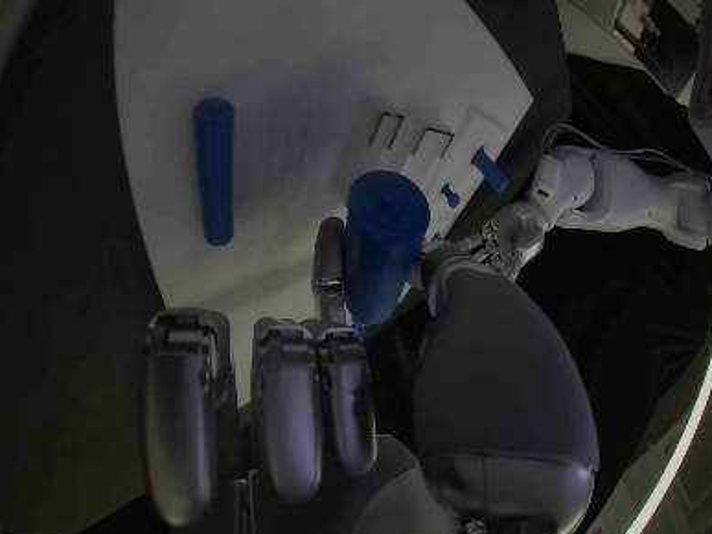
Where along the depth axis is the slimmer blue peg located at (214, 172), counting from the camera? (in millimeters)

Somewhere near 79 millimeters.

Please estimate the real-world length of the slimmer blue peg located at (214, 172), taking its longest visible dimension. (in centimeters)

Somewhere around 5.3 centimeters.

